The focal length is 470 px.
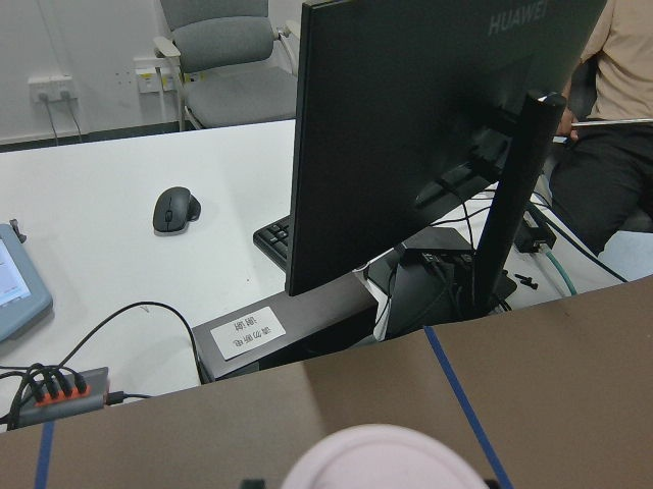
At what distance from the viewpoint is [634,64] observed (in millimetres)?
1412

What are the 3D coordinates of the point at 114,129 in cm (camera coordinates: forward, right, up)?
(222.0, -100.3, 53.4)

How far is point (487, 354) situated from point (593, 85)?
1.437 meters

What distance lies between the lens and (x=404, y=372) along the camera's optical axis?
50.3 cm

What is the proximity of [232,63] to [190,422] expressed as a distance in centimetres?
184.3

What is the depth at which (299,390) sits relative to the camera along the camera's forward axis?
48.2 centimetres

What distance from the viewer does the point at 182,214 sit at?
79.4 cm

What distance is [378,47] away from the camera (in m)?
0.365

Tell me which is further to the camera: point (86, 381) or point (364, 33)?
point (86, 381)

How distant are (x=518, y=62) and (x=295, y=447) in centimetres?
46.7

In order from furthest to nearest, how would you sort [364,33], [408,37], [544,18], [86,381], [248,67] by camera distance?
[248,67] → [86,381] → [544,18] → [408,37] → [364,33]

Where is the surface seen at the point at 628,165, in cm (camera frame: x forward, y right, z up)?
(133.0, 84.9, 21.9)

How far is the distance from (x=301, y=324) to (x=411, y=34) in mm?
355

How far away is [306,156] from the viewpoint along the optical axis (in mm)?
394

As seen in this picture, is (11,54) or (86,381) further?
(11,54)

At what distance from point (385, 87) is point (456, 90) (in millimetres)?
109

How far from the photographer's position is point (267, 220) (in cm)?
83.1

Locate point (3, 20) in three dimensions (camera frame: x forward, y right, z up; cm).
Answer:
(180.4, -124.9, 85.8)

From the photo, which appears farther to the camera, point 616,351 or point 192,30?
point 192,30

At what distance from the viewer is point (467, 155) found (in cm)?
57.9

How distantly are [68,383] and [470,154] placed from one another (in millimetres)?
549

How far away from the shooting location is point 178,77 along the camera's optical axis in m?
1.834

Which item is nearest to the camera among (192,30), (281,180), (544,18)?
(544,18)
